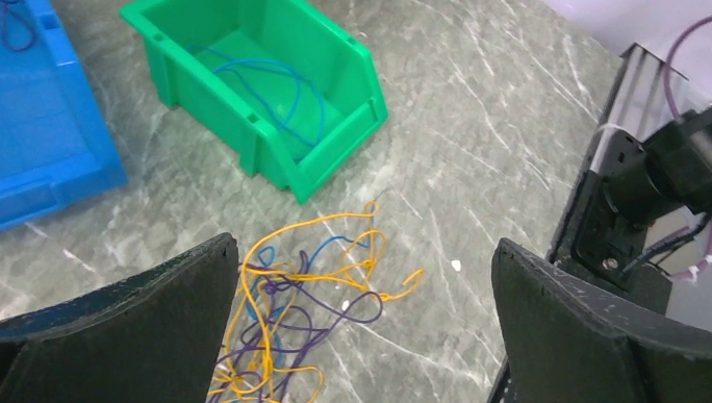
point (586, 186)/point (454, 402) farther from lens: Point (586, 186).
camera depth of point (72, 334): 73 millimetres.
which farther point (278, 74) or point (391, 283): Point (278, 74).
